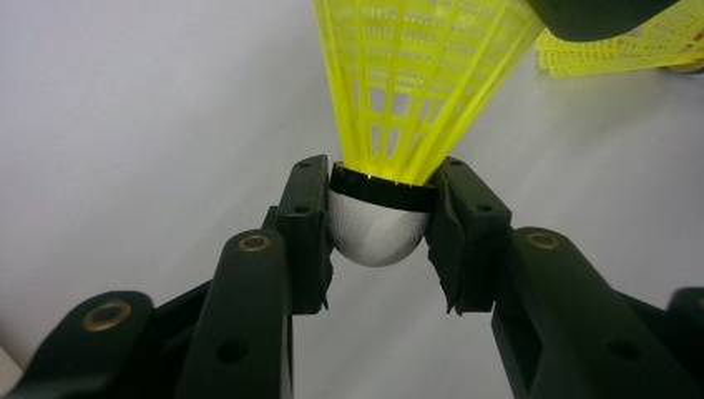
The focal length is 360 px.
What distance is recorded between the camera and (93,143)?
15.5cm

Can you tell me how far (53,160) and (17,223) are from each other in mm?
29

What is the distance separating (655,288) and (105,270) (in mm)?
233

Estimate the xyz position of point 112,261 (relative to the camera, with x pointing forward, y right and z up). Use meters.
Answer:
(0.148, -0.099, -0.026)

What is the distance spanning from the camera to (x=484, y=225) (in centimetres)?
7.7

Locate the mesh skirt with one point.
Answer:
(419,75)

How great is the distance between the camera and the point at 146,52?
0.532 ft

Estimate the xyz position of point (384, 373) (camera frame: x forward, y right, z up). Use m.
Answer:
(0.145, 0.013, -0.070)

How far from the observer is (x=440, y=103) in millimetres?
80

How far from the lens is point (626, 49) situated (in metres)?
0.153

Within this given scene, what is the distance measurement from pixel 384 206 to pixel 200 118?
108 mm

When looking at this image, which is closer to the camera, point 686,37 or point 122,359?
point 122,359

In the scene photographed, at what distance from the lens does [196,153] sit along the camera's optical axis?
156mm

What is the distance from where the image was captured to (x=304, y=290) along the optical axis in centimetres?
8.3

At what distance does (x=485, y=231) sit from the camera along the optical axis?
0.077 metres

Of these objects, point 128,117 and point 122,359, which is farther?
point 128,117

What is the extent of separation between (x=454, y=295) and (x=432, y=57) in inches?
2.08

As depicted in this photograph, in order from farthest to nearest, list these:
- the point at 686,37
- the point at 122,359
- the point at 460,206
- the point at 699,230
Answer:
1. the point at 699,230
2. the point at 686,37
3. the point at 460,206
4. the point at 122,359
